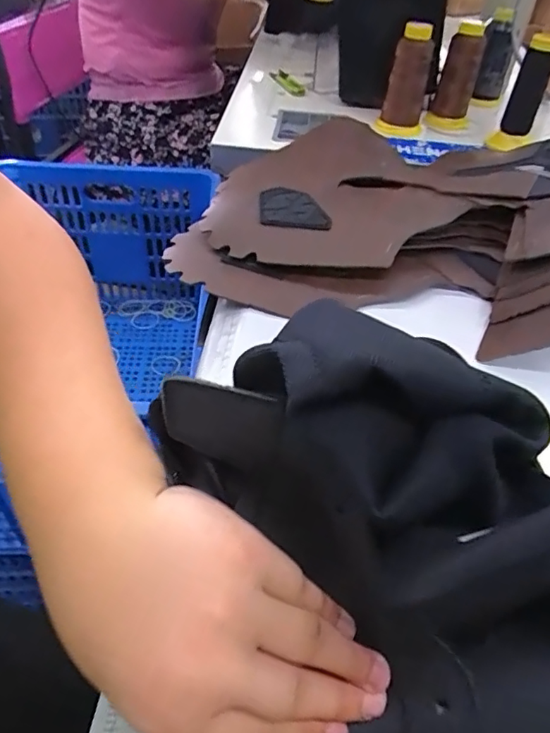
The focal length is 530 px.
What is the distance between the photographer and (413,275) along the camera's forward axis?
0.47 metres

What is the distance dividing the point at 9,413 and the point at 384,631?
0.19 metres

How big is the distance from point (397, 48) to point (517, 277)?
0.36 meters

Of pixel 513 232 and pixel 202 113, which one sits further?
pixel 202 113

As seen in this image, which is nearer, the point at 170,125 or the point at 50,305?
the point at 50,305

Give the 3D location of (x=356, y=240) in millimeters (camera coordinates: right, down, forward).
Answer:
(72, -112, 474)

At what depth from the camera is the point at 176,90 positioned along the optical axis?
99.5 centimetres

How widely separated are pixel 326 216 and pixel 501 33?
0.49 meters

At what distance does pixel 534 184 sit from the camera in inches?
19.82

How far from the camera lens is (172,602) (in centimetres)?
18.6

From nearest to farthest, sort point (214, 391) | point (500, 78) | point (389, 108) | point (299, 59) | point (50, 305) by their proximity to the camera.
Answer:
point (214, 391)
point (50, 305)
point (389, 108)
point (500, 78)
point (299, 59)

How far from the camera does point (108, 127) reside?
3.323 ft

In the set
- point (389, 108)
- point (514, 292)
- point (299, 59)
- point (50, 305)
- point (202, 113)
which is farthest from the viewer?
point (202, 113)

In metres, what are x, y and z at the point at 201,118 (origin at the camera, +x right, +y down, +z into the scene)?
(-0.139, -0.466, 1.002)

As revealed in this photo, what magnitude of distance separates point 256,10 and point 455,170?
54.54 inches

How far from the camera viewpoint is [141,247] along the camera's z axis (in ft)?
3.39

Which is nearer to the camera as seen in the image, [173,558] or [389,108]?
[173,558]

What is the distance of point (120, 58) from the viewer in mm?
972

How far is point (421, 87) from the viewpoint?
627 millimetres

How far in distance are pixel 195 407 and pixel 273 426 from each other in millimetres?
33

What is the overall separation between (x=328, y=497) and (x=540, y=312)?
279mm

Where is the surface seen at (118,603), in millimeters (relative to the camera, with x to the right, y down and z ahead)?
(-57, 87, 195)

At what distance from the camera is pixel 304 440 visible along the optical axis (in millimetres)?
215
